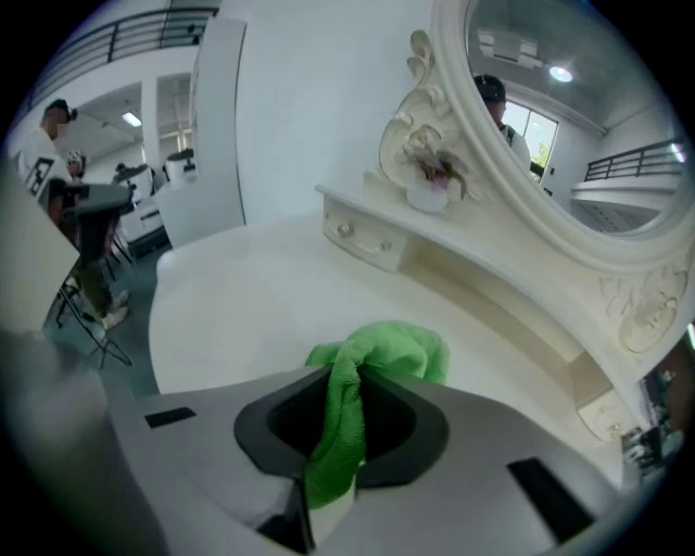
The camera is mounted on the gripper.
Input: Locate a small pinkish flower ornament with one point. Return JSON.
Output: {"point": [434, 175]}
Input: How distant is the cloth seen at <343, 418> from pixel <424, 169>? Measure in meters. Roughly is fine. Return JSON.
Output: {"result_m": 0.28}
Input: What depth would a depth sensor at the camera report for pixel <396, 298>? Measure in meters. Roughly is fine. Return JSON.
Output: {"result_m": 0.21}
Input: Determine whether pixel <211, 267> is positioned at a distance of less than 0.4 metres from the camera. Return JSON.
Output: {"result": true}
